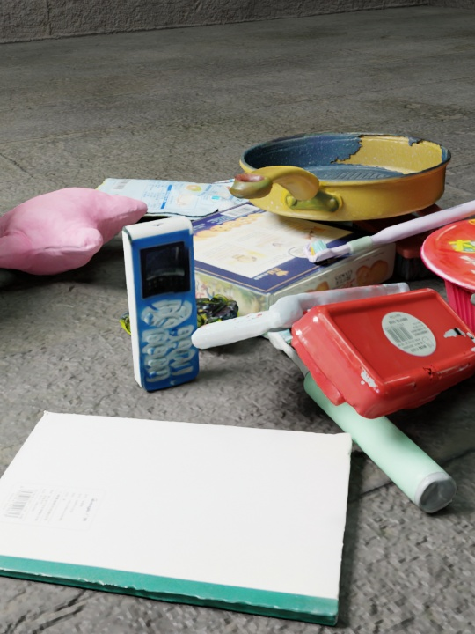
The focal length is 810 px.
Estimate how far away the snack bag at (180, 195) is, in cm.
93.6
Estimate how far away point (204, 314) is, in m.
0.648
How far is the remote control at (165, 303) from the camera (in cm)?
58.1
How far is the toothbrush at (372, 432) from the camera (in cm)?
55.1
